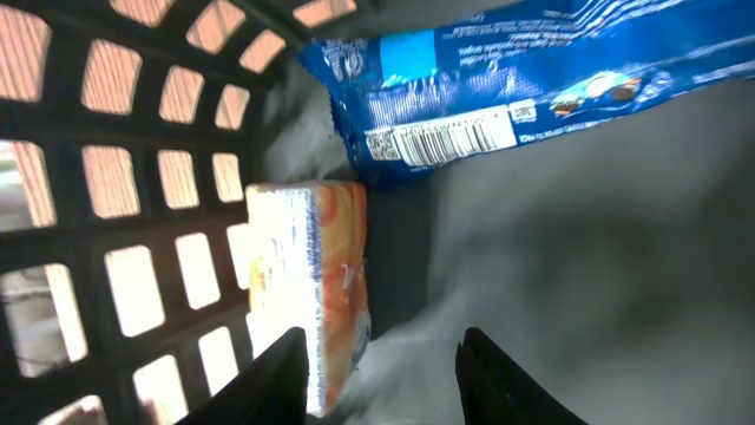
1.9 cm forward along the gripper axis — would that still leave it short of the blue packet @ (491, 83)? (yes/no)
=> yes
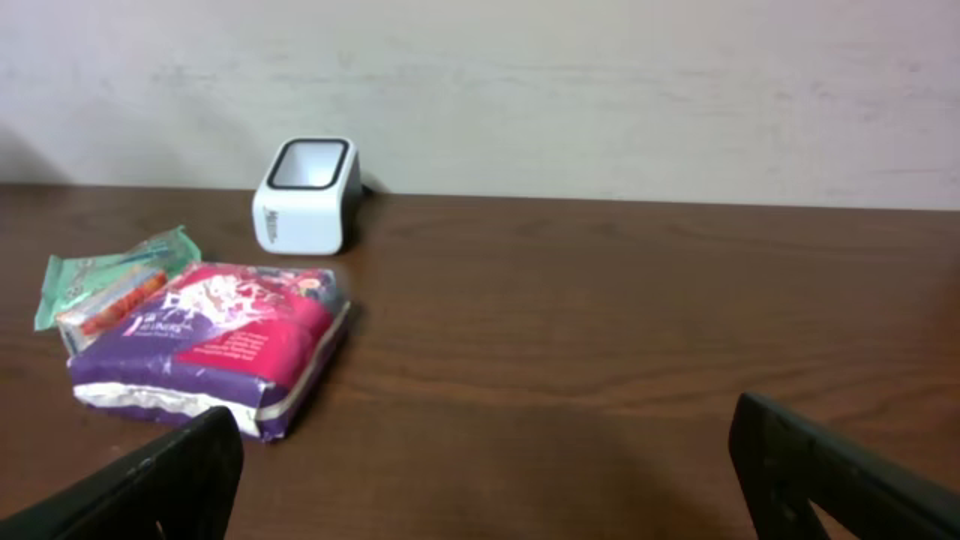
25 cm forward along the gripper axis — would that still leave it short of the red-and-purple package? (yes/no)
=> no
